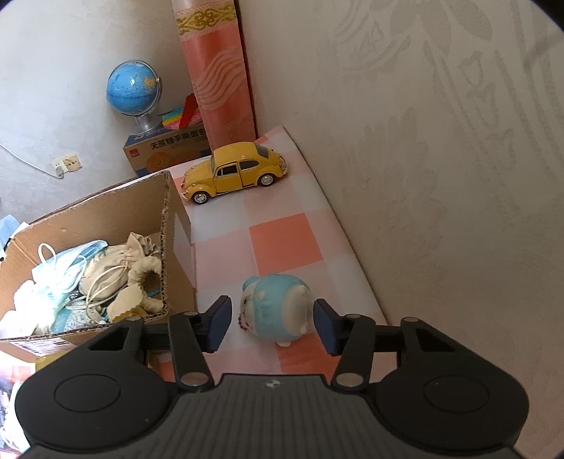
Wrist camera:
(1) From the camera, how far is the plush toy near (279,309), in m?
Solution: 0.154m.
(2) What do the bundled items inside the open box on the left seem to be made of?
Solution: Mostly soft fabric
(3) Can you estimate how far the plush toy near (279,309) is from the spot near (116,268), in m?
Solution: 0.139m.
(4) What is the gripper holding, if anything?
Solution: Nothing; its jaws are open
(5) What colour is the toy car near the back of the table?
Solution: The toy car is yellow.
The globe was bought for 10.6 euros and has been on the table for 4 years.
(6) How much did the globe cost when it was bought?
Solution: The globe cost 10.6 euros.
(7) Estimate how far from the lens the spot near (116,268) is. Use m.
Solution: 0.190m.
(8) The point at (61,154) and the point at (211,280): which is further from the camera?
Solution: The point at (61,154).
